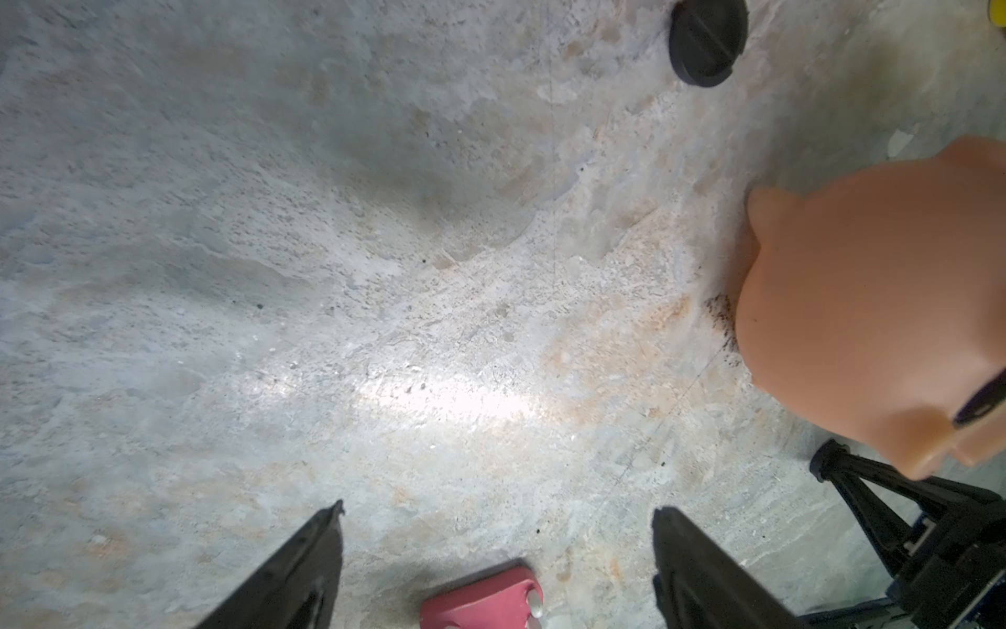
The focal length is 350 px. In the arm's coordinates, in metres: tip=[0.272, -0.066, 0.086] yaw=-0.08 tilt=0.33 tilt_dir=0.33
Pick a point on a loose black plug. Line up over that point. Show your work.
Loose black plug: pixel (707, 41)
Spot straight below the gripper: (447, 380)
Offset right in the image: about 0.115 m
Offset up in the image: about 0.133 m
Image right, in the arm's axes = (cos(yaw), sin(yaw)) = (cos(-0.08), sin(-0.08)) = (0.997, -0.080)
Image up, in the arm's axes = (-sin(yaw), cos(yaw)) = (0.080, 0.997)
Move = offset right * image right + offset up * image up = 0.115 * (0.997, -0.080) + 0.133 * (0.080, 0.997) = (0.125, 0.123) m
Target = tip + move = (0.272, -0.066) + (0.125, 0.123) = (0.397, 0.057) m
Distance to move = sqrt(0.125^2 + 0.123^2) = 0.175 m
Lined up already (within 0.02 m)? 0.175 >= 0.02, so no
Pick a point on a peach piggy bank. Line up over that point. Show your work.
Peach piggy bank: pixel (871, 304)
Spot straight below the gripper: (447, 380)
Offset right in the image: about 0.150 m
Offset up in the image: about 0.039 m
Image right, in the arm's axes = (cos(yaw), sin(yaw)) = (cos(-0.08), sin(-0.08)) = (0.997, -0.080)
Image up, in the arm's axes = (-sin(yaw), cos(yaw)) = (0.080, 0.997)
Move = offset right * image right + offset up * image up = 0.150 * (0.997, -0.080) + 0.039 * (0.080, 0.997) = (0.153, 0.027) m
Target = tip + move = (0.272, -0.066) + (0.153, 0.027) = (0.425, -0.039) m
Distance to move = sqrt(0.153^2 + 0.027^2) = 0.155 m
Lined up already (within 0.02 m)? 0.155 >= 0.02, so no
